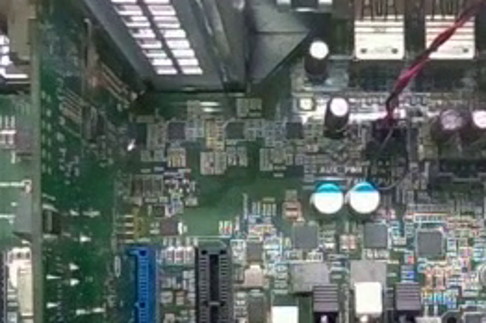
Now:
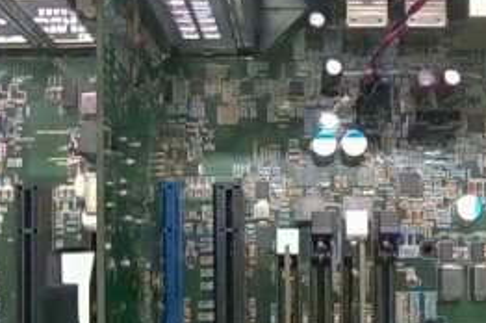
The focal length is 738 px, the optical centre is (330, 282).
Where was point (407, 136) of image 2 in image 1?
[426, 187]
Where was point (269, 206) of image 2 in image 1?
[263, 272]
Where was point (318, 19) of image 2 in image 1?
[320, 49]
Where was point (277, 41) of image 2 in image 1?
[272, 74]
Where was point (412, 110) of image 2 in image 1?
[433, 157]
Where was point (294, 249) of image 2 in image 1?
out of view
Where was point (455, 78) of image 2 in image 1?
[485, 120]
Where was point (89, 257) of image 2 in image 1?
out of view
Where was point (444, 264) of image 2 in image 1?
out of view
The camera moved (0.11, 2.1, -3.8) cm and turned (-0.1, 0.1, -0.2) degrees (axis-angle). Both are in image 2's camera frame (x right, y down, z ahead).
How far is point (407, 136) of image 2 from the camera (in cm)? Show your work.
In image 1: (426, 187)
Lens distortion: small
With the camera's turn undone = (426, 187) rotated by (0.1, -0.1, 0.2) degrees = (425, 186)
Shift in y = 186 - 136 = 50 px
Pixels from centre = 186 - 282 = -96 px
Depth = (focal length * move down - pixels from centre * move ahead) / shift = (738 * 2.1 - (-96) * (-3.8)) / 50 = (1549.8 - 364.8) / 50 = 1185 / 50 = 23.7 cm
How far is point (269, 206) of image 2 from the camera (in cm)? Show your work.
In image 1: (263, 272)
Lens distortion: small
With the camera's turn undone = (263, 272) rotated by (0.1, -0.1, 0.2) degrees = (262, 270)
Shift in y = 270 - 206 = 64 px
Pixels from centre = 270 - 282 = -12 px
Depth = (focal length * move down - pixels from centre * move ahead) / shift = (738 * 2.1 - (-12) * (-3.8)) / 64 = (1549.8 - 45.6) / 64 = 1504.2 / 64 = 23.5 cm
